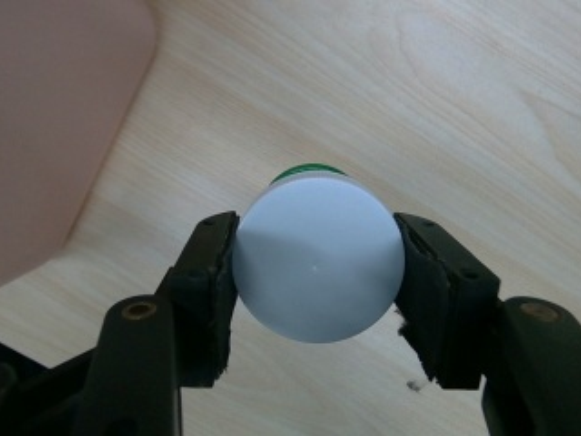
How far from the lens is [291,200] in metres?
0.087

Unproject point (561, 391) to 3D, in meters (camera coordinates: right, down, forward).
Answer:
(0.034, 0.022, 0.051)

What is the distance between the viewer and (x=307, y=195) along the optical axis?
87mm

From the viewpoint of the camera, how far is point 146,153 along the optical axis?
0.649 ft

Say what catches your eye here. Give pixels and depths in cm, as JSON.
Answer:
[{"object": "white-capped bottle", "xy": [316, 260], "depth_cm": 8.9}]

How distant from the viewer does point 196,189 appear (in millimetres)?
201

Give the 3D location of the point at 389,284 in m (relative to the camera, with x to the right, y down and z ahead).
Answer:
(0.023, 0.015, 0.091)

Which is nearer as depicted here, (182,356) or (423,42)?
(182,356)

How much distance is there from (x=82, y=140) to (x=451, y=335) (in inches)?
6.19

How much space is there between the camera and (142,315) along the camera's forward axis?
0.224 ft

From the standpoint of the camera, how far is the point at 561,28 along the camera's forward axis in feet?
0.606

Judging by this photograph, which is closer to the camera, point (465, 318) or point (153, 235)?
point (465, 318)

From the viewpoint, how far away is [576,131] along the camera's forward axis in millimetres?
192

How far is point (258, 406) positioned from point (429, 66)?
199mm

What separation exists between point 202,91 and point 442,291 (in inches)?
6.20

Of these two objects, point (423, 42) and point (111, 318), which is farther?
point (423, 42)

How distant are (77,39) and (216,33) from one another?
3.05 inches

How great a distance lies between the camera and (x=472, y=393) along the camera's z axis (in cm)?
21.7
